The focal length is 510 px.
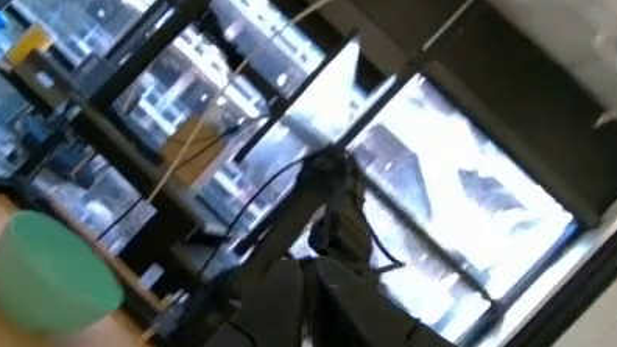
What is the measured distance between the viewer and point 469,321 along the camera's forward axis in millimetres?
3519

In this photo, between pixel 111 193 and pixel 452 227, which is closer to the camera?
pixel 111 193

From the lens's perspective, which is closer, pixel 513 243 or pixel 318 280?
pixel 318 280

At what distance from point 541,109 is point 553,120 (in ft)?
0.350

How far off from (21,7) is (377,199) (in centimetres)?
282.6

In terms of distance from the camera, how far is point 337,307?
0.081 m

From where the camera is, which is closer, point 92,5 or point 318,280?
point 318,280

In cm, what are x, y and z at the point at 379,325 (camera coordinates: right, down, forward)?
(1.0, 2.2, 7.4)

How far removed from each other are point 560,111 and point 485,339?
158.2cm

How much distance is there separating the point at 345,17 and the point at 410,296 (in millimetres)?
1929

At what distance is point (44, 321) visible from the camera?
47.4 cm

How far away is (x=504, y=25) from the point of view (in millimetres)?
3491

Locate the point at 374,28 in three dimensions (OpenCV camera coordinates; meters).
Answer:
(0.421, -0.952, 3.450)

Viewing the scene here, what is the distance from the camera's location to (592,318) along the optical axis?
3070mm

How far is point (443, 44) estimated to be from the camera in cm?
346.8

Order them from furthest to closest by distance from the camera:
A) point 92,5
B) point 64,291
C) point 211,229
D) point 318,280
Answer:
point 92,5 > point 211,229 > point 64,291 > point 318,280

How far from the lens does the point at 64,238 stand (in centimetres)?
58.5

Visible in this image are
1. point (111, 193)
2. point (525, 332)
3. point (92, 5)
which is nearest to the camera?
point (525, 332)

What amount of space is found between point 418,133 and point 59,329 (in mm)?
3233

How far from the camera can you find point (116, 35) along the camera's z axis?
11.135 ft

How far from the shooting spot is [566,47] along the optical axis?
11.025 feet

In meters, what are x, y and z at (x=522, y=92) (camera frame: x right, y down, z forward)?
(1.372, -0.520, 3.485)

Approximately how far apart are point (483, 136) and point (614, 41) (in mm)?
876
